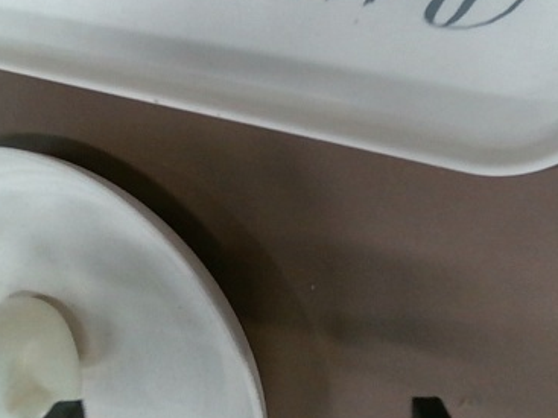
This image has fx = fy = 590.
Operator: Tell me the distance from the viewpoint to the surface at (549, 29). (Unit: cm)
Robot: 15.0
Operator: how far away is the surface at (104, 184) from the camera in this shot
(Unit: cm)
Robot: 20.9
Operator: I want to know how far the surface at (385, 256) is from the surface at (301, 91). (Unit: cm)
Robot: 6.0
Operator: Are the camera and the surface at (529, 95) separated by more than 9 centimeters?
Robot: yes
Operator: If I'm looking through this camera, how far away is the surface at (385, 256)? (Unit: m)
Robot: 0.194
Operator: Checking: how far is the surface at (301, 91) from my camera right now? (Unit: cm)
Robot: 18.3
